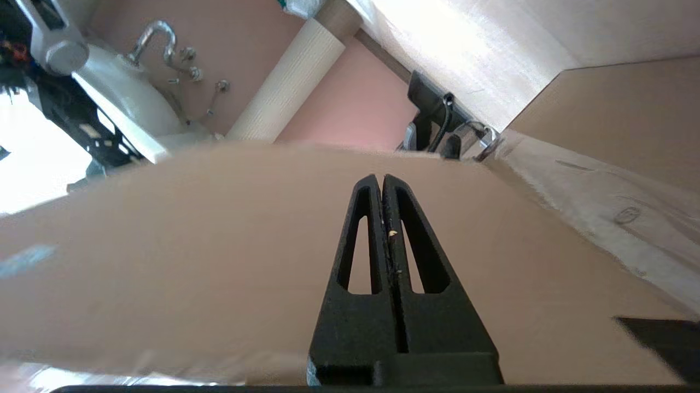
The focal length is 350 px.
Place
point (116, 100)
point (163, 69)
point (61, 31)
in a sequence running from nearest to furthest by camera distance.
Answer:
point (61, 31) → point (116, 100) → point (163, 69)

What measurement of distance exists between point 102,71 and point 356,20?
801mm

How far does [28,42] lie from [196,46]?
2.011ft

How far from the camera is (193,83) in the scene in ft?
4.54

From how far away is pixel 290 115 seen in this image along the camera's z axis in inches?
51.72

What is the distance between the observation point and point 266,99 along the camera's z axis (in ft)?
4.14

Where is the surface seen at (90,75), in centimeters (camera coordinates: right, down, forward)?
(-73.3, -34.5, 99.1)

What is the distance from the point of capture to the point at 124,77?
1164 millimetres

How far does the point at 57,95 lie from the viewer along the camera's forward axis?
0.86 metres

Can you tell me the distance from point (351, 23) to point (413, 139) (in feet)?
1.42

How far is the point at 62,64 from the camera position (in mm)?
835

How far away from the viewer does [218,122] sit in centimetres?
143.7

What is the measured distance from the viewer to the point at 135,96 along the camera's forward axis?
115.8 centimetres

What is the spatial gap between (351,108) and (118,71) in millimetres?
793

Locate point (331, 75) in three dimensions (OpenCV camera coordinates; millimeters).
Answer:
(-72, -459, 1326)

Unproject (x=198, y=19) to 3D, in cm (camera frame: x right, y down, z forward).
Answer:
(-55.6, -65.6, 129.1)

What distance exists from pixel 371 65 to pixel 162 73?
0.81 metres

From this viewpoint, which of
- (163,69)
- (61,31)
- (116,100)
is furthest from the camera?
(163,69)

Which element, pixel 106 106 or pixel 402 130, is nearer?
pixel 106 106

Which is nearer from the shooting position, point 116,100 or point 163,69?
point 116,100

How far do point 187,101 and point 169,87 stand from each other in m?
0.08

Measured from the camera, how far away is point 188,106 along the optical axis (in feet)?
4.65
